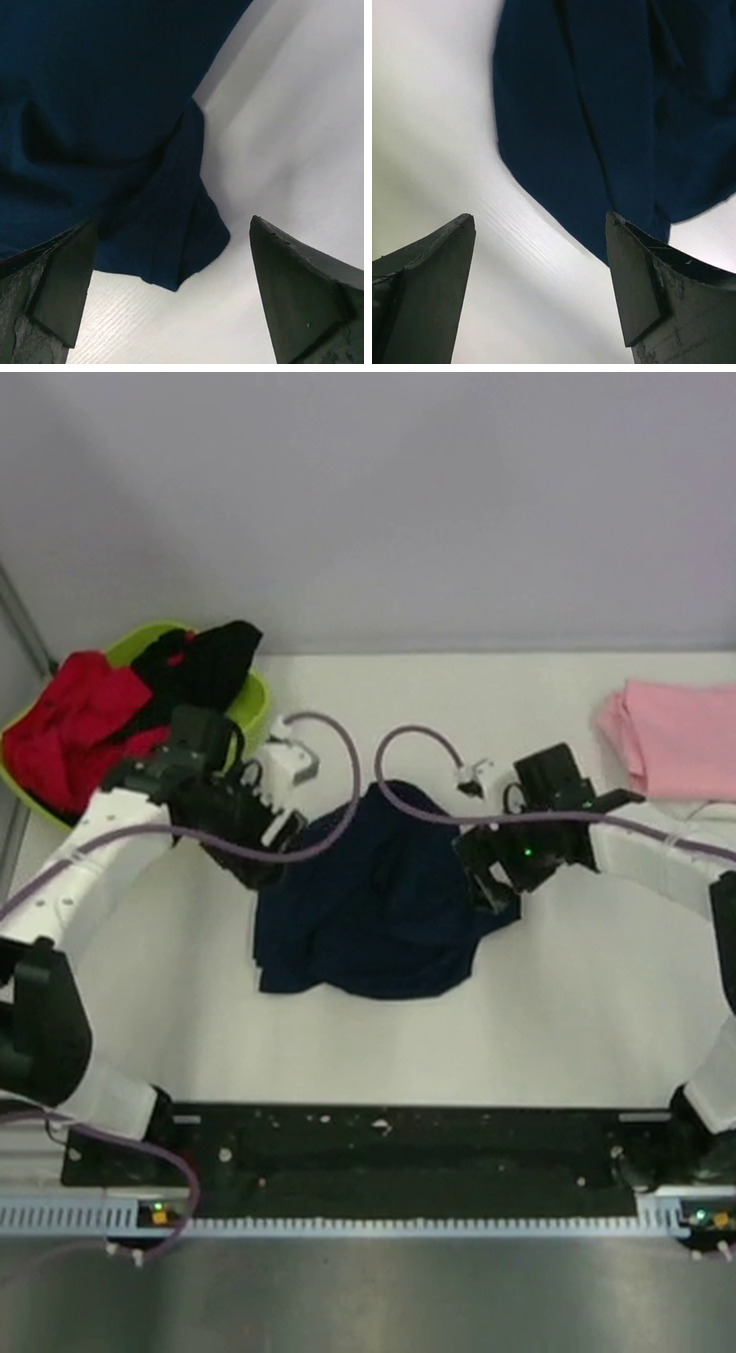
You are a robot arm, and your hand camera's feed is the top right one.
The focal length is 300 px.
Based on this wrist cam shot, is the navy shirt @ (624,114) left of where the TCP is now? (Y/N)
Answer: N
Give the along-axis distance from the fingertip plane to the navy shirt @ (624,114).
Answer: 135 mm
